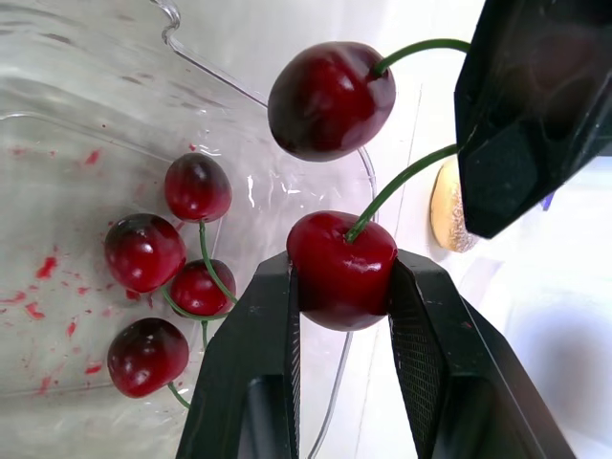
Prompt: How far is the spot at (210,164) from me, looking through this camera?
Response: 15.6cm

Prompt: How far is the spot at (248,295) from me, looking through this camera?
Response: 7.3cm

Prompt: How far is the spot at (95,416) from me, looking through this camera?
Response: 15.5cm

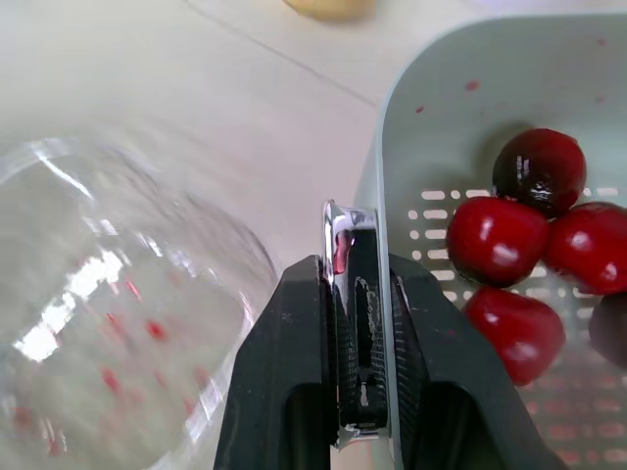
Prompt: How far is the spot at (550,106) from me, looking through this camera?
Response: 12.3cm

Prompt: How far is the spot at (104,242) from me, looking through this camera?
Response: 23.8cm

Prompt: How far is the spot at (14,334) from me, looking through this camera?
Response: 21.6cm

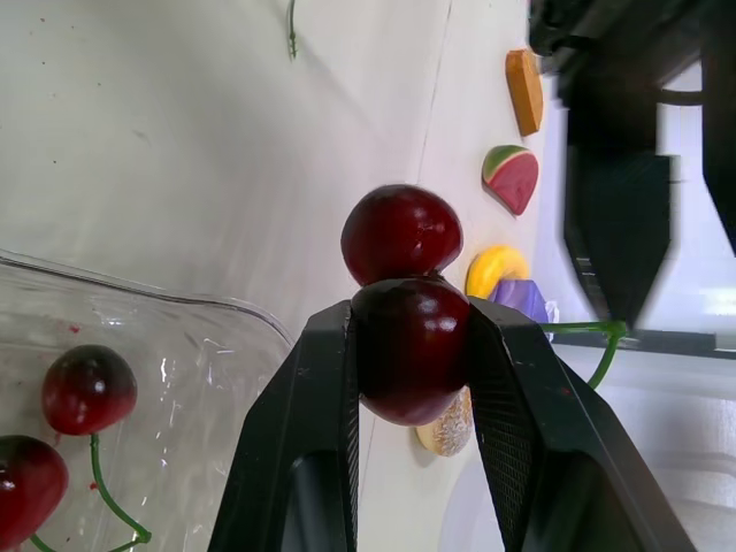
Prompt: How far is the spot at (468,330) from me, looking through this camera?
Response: 9.1cm

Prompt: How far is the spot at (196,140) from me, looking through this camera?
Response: 20.4cm

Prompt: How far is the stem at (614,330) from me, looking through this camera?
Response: 12.1cm

